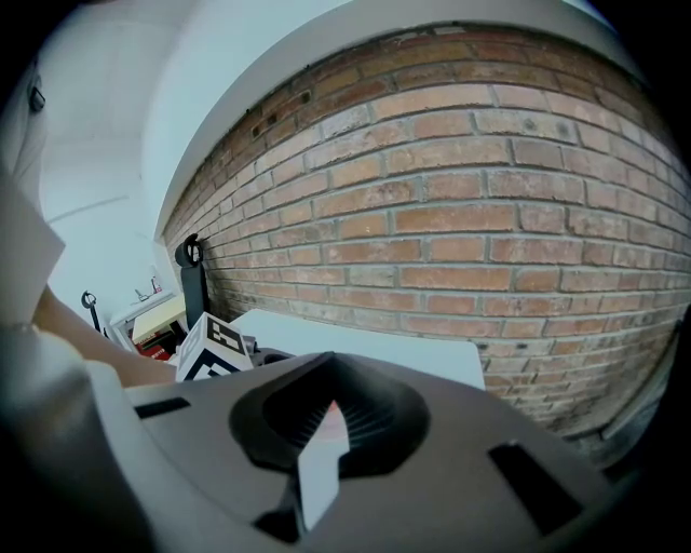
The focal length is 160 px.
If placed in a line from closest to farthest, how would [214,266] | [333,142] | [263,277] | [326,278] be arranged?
[333,142] < [326,278] < [263,277] < [214,266]

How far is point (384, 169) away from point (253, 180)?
1.313 feet

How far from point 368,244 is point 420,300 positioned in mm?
168

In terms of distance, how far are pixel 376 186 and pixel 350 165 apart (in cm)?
7.2

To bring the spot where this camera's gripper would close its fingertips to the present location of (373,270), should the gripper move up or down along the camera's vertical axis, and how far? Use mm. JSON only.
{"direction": "up", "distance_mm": 65}

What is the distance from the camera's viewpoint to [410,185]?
267mm

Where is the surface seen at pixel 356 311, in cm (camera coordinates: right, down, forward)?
(3.7, 9.4, 42.4)

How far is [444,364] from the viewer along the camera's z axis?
0.28 m

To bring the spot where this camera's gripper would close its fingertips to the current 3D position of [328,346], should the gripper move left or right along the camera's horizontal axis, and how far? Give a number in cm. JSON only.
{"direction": "left", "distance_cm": 2.9}

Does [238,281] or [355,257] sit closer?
[355,257]

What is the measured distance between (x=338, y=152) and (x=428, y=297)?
0.36 m

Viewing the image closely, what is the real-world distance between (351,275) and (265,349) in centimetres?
24.5

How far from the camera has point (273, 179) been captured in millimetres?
395

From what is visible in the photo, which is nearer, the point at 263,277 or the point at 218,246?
the point at 263,277

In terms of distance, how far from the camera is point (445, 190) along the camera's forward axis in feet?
0.80

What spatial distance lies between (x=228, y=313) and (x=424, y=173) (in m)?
1.13

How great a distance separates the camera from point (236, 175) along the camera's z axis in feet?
1.48

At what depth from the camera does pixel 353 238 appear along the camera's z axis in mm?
357

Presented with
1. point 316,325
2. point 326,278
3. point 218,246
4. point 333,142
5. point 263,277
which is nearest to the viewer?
point 333,142

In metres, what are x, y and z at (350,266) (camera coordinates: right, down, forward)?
(0.018, -0.023, 0.387)

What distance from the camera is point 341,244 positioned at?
37.6cm

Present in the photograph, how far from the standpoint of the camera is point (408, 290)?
0.34m

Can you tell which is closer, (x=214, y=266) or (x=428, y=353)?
(x=428, y=353)

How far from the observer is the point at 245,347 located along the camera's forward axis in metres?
0.18

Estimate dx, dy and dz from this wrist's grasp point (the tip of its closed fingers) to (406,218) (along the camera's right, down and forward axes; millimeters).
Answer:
(129, -163, 186)

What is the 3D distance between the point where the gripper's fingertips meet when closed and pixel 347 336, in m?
0.34

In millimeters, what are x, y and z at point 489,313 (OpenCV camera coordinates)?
(307, 79, 271)
